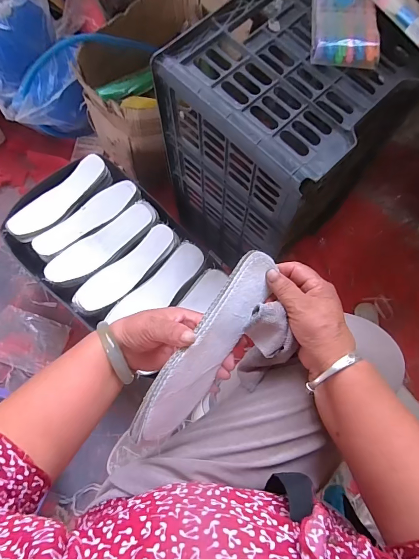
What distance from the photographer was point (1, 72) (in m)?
0.779

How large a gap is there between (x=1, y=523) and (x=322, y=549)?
21.6 cm

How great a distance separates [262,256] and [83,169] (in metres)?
0.532

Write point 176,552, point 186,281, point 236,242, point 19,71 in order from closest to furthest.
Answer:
point 176,552, point 186,281, point 236,242, point 19,71

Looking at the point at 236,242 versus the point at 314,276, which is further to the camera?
the point at 236,242

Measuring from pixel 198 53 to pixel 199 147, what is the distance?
0.397ft

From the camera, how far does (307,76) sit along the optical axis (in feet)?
1.517

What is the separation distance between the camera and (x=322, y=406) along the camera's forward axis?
12.62 inches

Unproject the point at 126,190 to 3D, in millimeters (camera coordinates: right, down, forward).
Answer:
(-170, -181, 707)

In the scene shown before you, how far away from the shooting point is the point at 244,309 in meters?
0.353

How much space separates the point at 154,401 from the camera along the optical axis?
31.3 centimetres

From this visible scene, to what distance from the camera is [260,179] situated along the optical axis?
48.3 cm

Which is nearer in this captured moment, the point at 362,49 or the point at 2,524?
the point at 2,524

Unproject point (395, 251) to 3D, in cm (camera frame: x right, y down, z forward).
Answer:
(51.0, -7.6, 90.0)

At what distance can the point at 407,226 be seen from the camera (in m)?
0.918

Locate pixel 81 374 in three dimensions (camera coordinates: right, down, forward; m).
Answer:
(-0.128, 0.096, 0.336)

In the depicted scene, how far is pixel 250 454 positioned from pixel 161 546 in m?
0.165

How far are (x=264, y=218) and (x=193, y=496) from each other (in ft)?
1.376

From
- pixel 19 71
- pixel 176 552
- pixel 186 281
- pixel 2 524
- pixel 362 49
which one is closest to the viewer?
pixel 176 552

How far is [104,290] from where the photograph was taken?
25.63 inches

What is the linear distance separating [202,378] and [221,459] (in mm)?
87

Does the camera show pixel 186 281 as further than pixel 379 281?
No

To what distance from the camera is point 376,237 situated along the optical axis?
915 mm
